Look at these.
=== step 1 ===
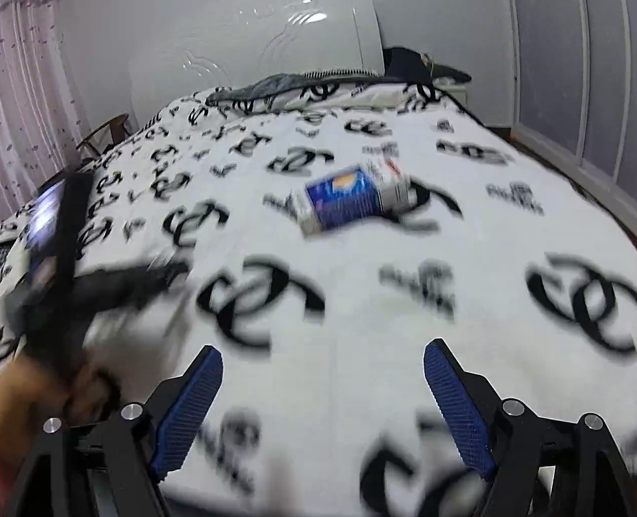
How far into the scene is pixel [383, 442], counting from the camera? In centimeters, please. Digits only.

14.8

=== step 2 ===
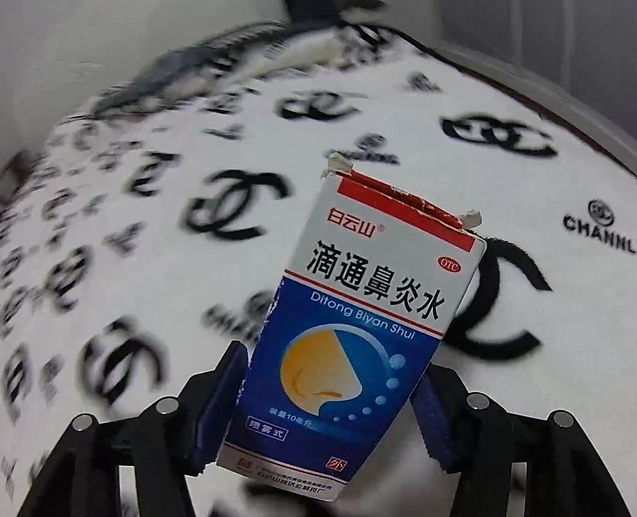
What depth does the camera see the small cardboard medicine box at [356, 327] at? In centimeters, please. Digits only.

8.6

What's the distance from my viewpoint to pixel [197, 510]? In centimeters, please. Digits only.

13.2

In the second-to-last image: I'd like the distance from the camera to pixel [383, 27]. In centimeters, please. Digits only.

160.2

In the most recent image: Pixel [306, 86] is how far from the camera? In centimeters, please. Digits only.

39.2

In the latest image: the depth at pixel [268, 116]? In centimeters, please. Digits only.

36.9

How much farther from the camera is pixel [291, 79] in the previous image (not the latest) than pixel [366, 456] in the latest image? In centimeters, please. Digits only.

87.6

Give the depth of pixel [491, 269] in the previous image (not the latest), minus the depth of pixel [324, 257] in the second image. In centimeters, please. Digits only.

13.5

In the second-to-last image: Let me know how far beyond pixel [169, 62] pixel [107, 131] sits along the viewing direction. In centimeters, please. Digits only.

33.7

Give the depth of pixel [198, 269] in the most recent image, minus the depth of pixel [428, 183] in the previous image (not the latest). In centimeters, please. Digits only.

-9.3

